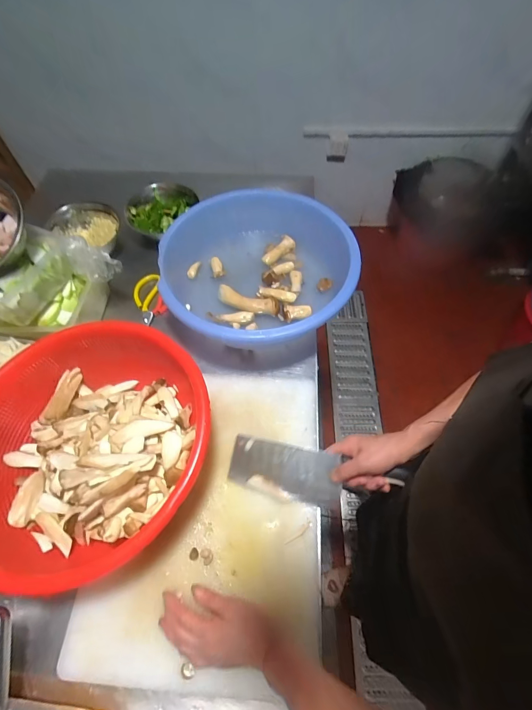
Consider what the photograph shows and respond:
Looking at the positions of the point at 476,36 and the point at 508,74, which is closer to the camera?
the point at 476,36

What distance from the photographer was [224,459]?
57.3 centimetres

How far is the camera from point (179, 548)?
51.2 centimetres

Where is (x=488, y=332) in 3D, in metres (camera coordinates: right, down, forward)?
(1.024, -0.102, 1.601)

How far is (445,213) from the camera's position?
1537 mm

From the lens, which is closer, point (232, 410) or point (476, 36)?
point (232, 410)

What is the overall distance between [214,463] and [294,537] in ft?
0.551

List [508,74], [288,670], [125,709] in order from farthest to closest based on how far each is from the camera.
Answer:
[508,74]
[125,709]
[288,670]

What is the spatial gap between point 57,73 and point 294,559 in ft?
4.145

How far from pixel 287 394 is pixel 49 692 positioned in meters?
0.510

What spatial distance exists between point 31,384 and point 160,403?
206 mm

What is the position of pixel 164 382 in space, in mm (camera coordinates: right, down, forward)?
(-173, 48, 594)

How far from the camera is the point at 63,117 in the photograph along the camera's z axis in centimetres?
110.7

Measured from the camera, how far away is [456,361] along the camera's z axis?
156.1 cm

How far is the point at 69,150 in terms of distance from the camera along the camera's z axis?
1269mm

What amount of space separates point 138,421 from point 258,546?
0.255 m

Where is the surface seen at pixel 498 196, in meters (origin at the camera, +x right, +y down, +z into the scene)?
(0.969, -0.659, 1.444)

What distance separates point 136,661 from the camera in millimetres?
445

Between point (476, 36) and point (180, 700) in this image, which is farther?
point (476, 36)

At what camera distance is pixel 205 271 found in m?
0.735

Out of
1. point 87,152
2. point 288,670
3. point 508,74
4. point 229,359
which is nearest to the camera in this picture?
point 288,670

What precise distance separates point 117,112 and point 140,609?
125.5cm

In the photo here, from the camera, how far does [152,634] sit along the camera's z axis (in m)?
0.460
